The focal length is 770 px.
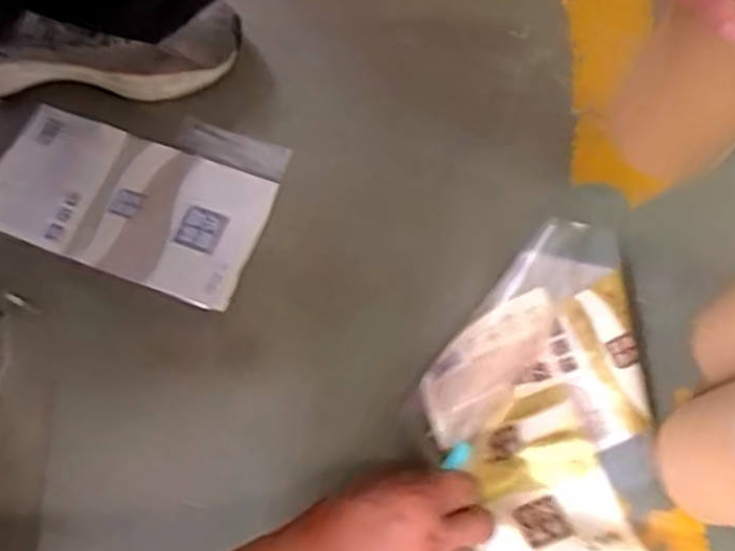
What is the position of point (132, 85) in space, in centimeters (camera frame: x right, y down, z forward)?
(-19.7, -16.3, 68.5)

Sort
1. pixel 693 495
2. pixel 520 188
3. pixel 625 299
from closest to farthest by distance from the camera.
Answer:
pixel 693 495 < pixel 625 299 < pixel 520 188

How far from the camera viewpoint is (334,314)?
0.644 m

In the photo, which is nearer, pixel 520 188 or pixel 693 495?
pixel 693 495

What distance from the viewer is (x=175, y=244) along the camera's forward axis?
26.01 inches

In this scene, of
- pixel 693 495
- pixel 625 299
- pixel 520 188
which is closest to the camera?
pixel 693 495

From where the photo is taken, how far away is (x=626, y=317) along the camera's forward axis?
0.582 m

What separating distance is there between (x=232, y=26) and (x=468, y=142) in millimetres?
225

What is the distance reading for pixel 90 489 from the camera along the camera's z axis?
60.2cm

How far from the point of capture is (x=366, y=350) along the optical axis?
0.629 meters

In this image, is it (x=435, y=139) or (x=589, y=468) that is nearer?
(x=589, y=468)

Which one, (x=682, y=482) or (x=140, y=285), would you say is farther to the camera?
(x=140, y=285)

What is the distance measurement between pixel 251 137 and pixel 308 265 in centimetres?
12.2

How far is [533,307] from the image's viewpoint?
22.58 inches

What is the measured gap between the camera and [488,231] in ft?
2.107

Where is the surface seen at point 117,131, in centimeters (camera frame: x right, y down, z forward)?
(-21.2, -12.6, 69.9)

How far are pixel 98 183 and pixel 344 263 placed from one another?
217 millimetres

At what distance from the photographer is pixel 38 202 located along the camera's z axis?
67.8 cm

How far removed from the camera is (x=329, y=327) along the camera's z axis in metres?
0.641

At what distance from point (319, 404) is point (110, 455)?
156mm

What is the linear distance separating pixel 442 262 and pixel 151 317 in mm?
239

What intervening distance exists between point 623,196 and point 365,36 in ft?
0.922

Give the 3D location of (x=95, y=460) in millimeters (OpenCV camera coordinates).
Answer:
(-197, 136, 615)
